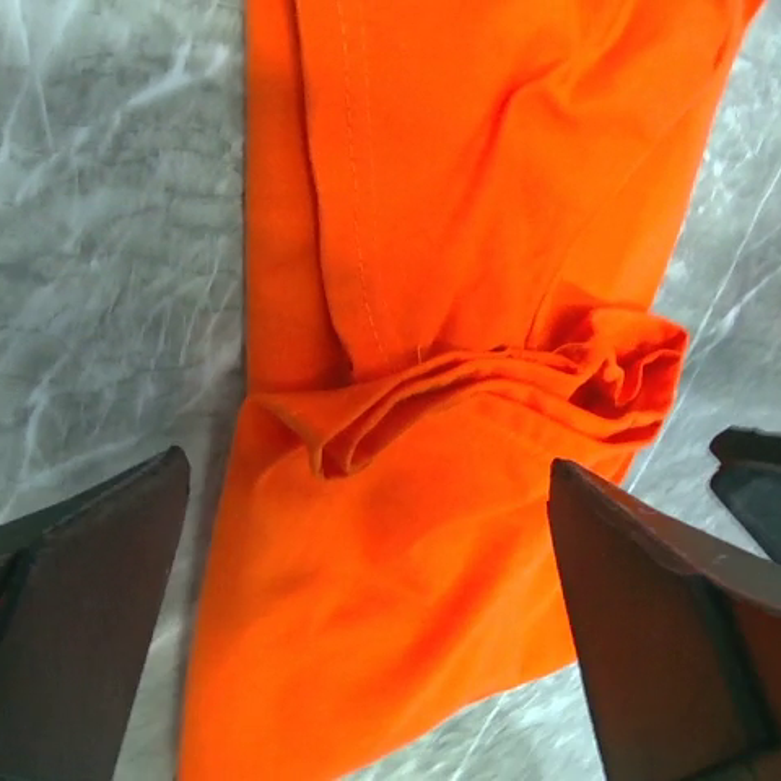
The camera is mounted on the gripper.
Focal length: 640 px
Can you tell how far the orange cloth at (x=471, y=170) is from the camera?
18.7 cm
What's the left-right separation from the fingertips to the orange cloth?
2.8 cm to the right
